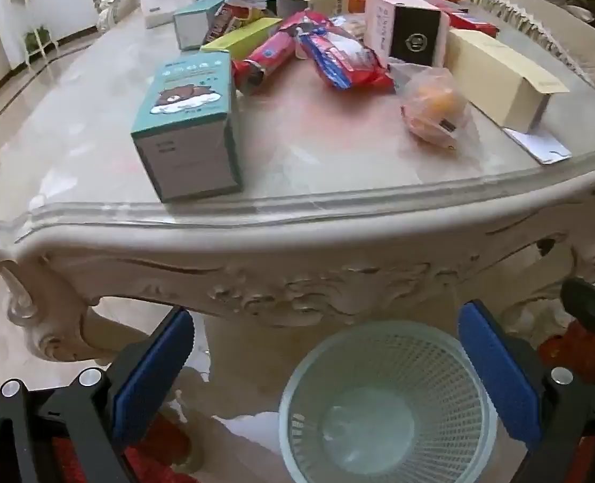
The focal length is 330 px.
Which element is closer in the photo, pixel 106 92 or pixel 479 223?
pixel 479 223

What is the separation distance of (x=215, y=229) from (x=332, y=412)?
0.442 meters

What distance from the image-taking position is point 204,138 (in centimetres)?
13.9

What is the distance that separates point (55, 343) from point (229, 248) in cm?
30.0

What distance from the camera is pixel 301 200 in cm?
16.4

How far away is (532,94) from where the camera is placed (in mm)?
159

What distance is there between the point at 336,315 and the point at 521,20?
1094 mm

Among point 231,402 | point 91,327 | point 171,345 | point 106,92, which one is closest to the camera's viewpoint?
point 171,345

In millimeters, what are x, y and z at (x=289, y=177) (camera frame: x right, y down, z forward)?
(-5, -34, 173)

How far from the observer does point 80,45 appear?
211.0 centimetres

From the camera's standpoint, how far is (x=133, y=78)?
0.924ft

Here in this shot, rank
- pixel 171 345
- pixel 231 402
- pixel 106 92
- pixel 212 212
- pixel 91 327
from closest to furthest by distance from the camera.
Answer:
pixel 171 345
pixel 212 212
pixel 106 92
pixel 91 327
pixel 231 402

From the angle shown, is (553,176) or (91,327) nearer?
(553,176)

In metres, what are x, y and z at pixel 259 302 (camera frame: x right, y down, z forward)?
(-0.034, 0.055, 0.292)

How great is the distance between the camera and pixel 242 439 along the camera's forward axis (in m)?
0.492

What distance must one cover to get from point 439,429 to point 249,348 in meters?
0.361

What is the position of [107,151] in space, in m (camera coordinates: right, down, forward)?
(-0.139, -0.062, 0.204)

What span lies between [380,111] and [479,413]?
0.346 meters

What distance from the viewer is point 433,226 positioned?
0.162 meters

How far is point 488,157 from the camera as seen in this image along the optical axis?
17.6cm

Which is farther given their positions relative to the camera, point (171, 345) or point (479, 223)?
point (479, 223)

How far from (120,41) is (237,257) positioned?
1.502 feet

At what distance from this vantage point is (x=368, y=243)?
165 mm
